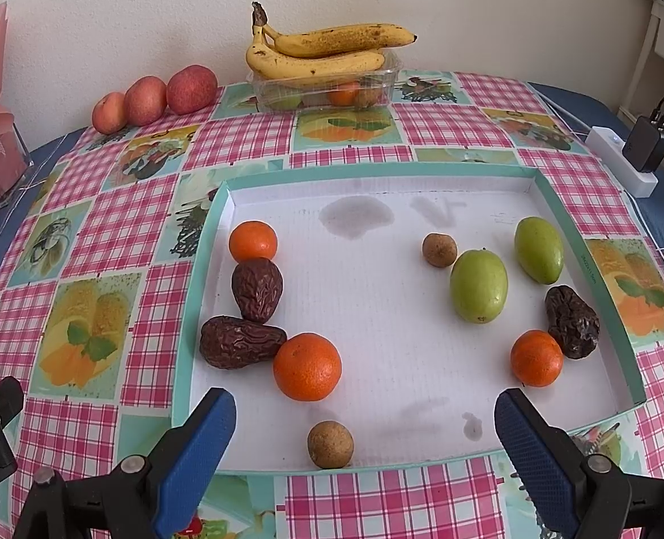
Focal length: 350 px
the spot at pixel (x=309, y=39) depth (from camera): 37.1cm
pixel of the shallow teal-rimmed white tray: (x=365, y=180)
